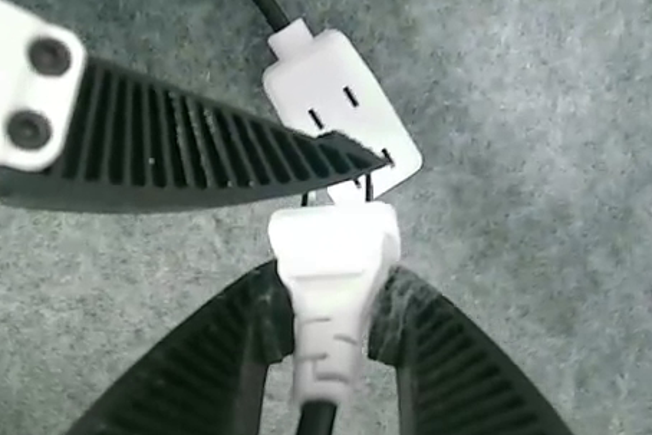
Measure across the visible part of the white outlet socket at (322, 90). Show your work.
True size ~ 5.7 cm
Edges: (283, 31), (389, 190)
Size in the image = sqrt((389 - 283)**2 + (190 - 31)**2) = 191 px
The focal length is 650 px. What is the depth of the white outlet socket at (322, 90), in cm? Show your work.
Distance from the camera = focal length * true size / size in the image = 650 * 5.7 / 191 = 19.4 cm
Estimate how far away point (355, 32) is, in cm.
20.5
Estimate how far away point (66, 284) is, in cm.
21.4
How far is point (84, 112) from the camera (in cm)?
9.5
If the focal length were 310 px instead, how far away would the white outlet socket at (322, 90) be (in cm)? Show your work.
Distance from the camera = focal length * true size / size in the image = 310 * 5.7 / 191 = 9.3 cm
